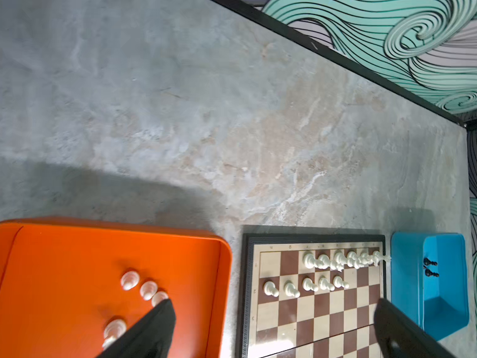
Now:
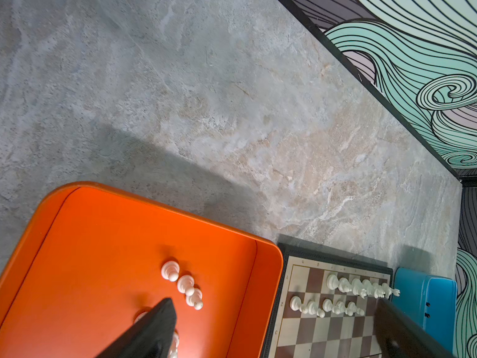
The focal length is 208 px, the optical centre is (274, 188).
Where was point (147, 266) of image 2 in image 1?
[107, 280]
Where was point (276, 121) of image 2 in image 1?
[218, 116]
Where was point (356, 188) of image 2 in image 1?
[327, 161]
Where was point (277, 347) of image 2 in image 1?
[257, 332]
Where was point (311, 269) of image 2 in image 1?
[282, 252]
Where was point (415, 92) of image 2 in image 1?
[380, 44]
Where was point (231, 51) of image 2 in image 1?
[153, 60]
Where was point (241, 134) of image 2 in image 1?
[181, 138]
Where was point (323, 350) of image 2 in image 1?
[311, 327]
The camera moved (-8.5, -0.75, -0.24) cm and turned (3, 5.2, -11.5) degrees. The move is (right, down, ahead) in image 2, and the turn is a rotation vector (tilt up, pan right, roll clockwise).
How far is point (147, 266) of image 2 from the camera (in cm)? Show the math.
In image 1: (107, 280)
Lens distortion: small, but non-square pixels can throw off triangulation
Estimated depth ≈ 19.2 cm
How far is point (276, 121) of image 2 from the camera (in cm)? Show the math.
In image 1: (218, 116)
Lens distortion: small
With the camera's turn undone = (218, 116) rotated by (-3, -5.2, 11.5) degrees = (213, 115)
Parallax in x = 213 - 276 = -63 px
Pixels from centre = 213 - 274 = -61 px
Depth = (focal length × move right - pixels from centre × move ahead) / parallax = (208 × (-8.5) - (-61) × (-0.24)) / (-63) = (-1768 - 14.64) / (-63) = -1782.64 / (-63) = 28.3 cm
